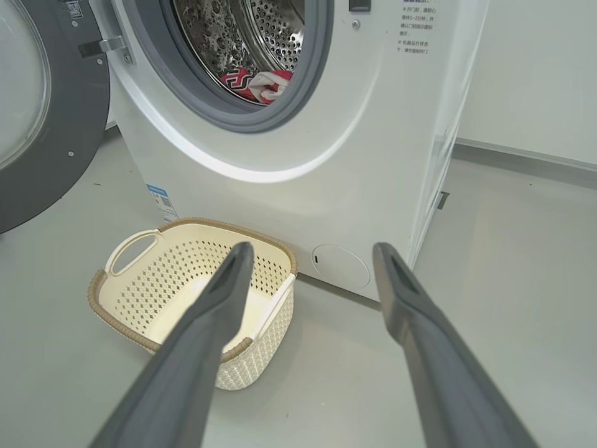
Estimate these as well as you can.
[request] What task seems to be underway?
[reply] The robot or gripper seems to be moving laundry between the washing machine and the basket.
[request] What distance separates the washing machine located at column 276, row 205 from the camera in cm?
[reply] 50.5 centimeters
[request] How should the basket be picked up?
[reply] Grip it by the rim or a handle and keep it level as you lift.
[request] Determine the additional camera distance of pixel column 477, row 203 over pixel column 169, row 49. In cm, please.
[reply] 30.3 centimeters
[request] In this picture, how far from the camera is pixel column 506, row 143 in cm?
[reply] 81.3 centimeters
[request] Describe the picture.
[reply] Two gray gripper fingers point toward an open white front-loading washer with red and white fabric in its drum and an empty cream basket on the gray floor.
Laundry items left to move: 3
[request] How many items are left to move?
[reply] There are 3 laundry items left to move.
